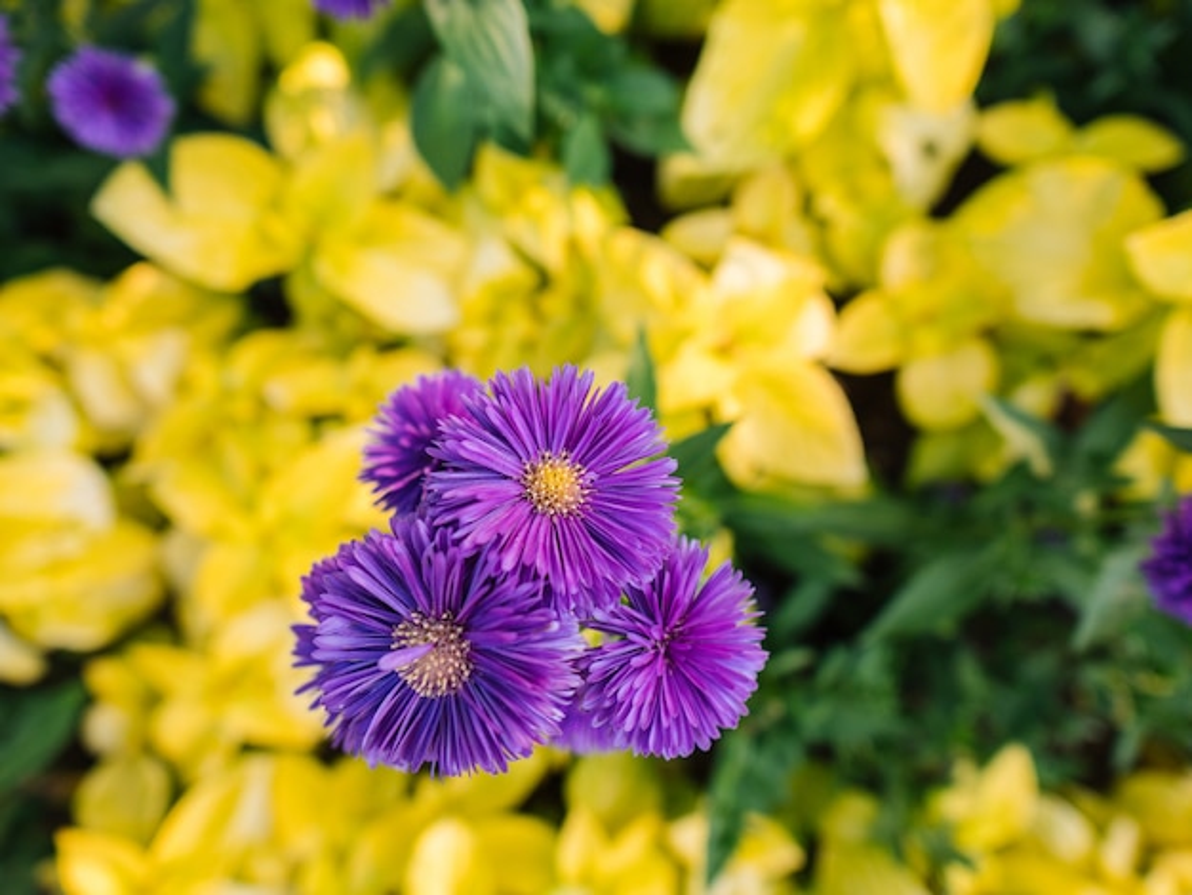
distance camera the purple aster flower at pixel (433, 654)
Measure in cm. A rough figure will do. 16 centimetres or so.
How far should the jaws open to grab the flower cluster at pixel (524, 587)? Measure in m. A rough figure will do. Approximately 0.05 metres.
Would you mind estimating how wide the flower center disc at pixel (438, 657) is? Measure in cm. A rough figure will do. 1 centimetre
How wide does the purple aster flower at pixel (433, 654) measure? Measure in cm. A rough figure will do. I'd put it at 3 centimetres.
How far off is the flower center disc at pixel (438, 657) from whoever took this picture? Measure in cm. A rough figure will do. It's roughly 16 centimetres from the lens.
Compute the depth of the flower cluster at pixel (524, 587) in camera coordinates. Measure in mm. It's about 159 millimetres away.
